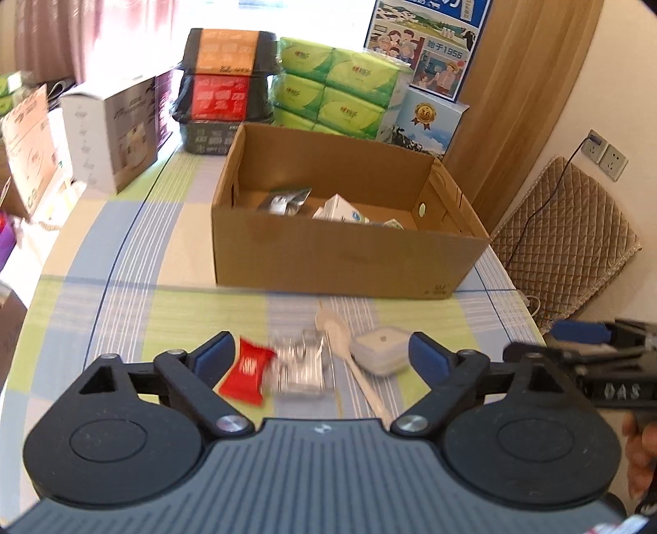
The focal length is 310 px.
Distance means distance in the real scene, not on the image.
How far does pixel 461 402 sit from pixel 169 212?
0.482m

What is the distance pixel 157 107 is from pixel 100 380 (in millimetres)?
550

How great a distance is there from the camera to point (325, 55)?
480 mm

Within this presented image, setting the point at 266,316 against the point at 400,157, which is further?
the point at 400,157

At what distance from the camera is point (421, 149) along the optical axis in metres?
0.611

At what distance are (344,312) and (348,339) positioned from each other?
0.050 m

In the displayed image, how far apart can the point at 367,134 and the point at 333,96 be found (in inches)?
3.90

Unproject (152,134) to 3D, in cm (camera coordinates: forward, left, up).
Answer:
(47.5, 31.8, 23.6)

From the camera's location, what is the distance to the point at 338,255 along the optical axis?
1.129ft

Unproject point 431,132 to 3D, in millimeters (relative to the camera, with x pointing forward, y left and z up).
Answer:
(575, -231, 269)

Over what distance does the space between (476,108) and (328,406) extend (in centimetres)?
81.1

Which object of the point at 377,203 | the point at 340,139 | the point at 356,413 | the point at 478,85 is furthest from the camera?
the point at 478,85

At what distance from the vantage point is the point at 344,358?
34.6cm

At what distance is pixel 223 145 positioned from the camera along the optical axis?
21.88 inches

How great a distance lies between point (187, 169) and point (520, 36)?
89.2 centimetres

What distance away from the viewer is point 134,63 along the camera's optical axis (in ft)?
3.276

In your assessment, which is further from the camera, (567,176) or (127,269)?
(567,176)

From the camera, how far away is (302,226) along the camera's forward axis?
30.6 centimetres

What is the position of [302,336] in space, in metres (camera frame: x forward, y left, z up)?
(0.348, 0.023, -0.088)

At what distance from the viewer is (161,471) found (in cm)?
4.1

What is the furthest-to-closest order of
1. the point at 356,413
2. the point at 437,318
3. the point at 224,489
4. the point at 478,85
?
1. the point at 478,85
2. the point at 437,318
3. the point at 356,413
4. the point at 224,489

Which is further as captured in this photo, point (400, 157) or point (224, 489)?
point (400, 157)

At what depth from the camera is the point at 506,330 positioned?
1.393ft
